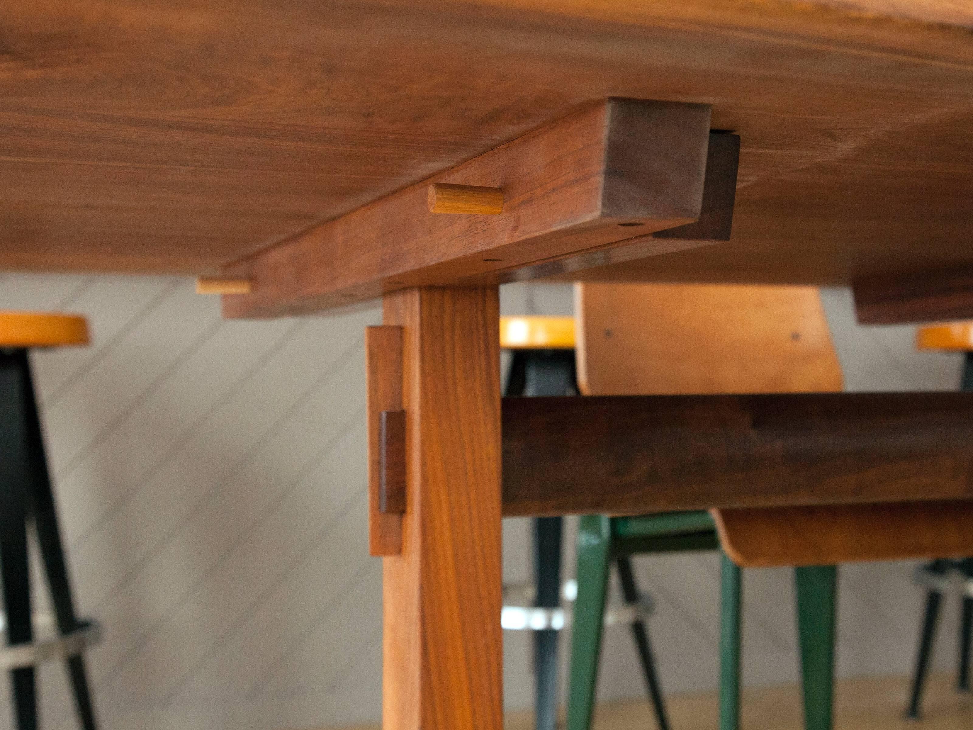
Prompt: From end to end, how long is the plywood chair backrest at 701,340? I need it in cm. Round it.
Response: 40cm

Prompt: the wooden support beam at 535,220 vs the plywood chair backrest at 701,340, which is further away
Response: the plywood chair backrest

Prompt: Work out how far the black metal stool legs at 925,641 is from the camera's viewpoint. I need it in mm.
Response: 3142mm

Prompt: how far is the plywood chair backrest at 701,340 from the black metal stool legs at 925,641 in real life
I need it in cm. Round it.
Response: 113cm

